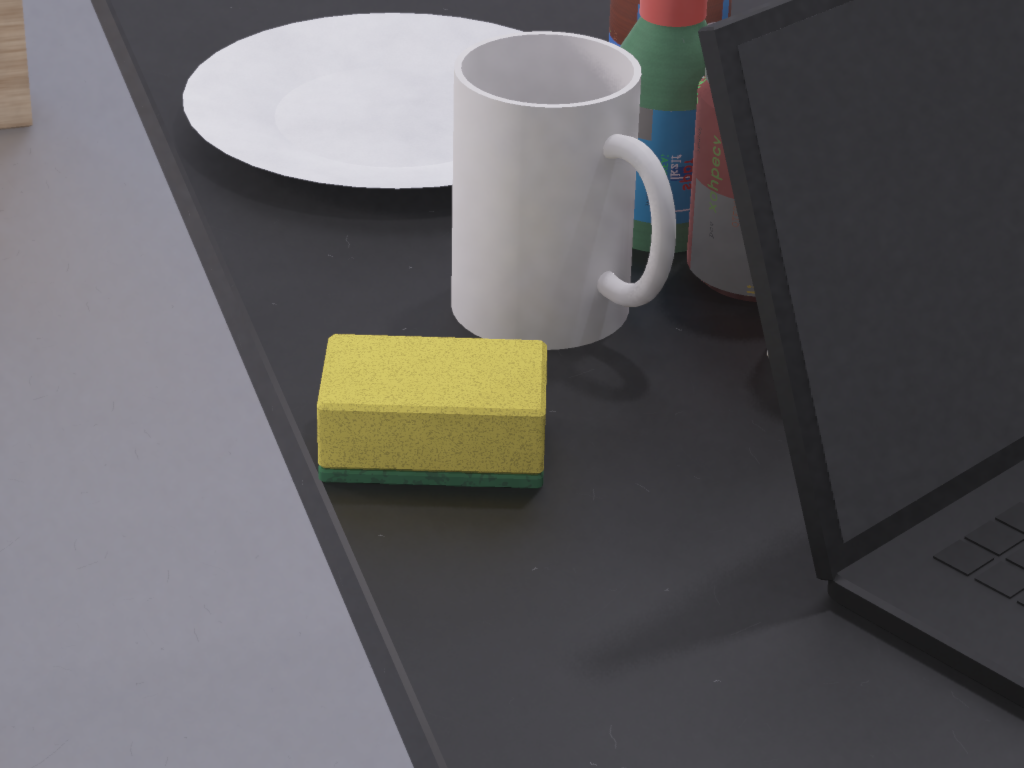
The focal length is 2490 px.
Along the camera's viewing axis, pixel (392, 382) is 0.975 m out.
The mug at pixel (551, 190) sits 1.032 m from the camera.
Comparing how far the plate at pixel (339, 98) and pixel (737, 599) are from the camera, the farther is the plate at pixel (339, 98).
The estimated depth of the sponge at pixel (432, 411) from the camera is 0.960 m.
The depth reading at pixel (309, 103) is 1.273 m.
